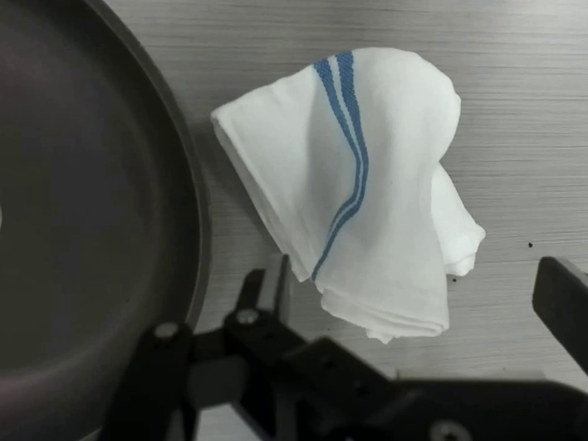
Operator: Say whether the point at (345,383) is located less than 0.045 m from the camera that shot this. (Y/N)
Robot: N
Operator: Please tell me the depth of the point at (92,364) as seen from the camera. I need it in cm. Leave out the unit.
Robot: 30.6
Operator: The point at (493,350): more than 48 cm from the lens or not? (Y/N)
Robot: N
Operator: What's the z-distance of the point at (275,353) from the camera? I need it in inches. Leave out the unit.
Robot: 4.0
